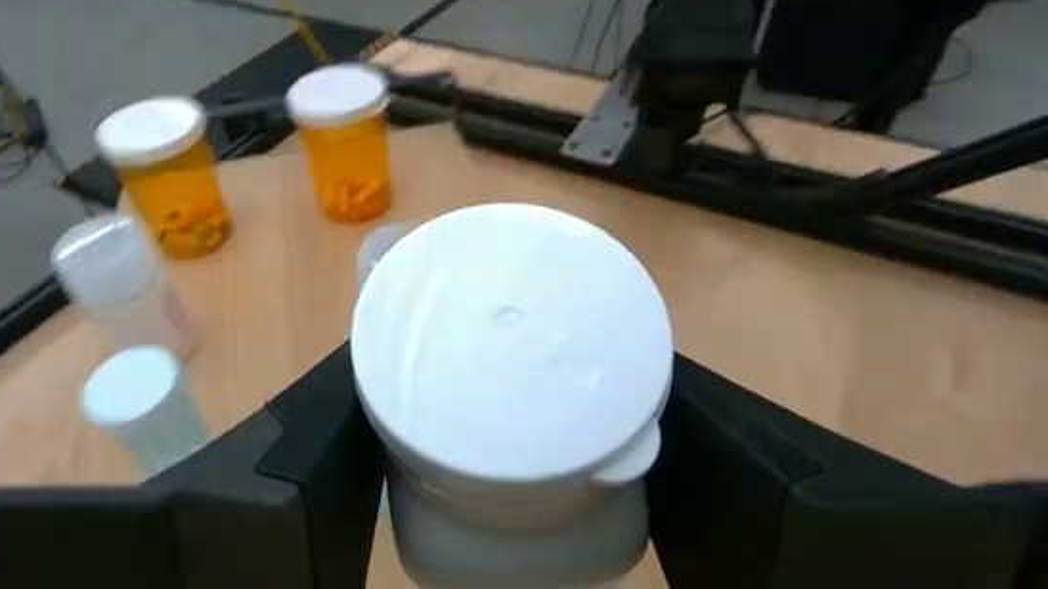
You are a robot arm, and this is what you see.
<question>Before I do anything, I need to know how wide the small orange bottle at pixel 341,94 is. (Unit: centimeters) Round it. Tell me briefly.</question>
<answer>It's about 4 cm across.</answer>
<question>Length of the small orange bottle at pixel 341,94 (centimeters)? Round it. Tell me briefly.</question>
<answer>Looks like 8 cm.</answer>
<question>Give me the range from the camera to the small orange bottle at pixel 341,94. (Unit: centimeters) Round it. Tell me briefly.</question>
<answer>The depth is 28 cm.</answer>
